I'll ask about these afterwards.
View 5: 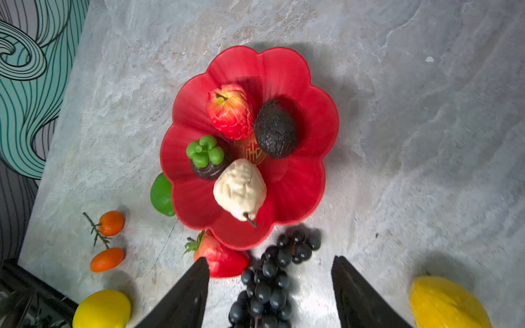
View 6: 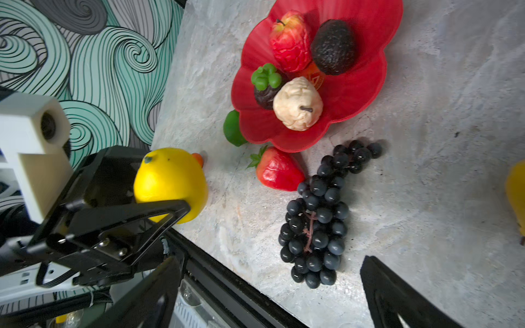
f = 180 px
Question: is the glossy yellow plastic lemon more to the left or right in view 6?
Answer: left

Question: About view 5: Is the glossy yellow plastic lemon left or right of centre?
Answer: right

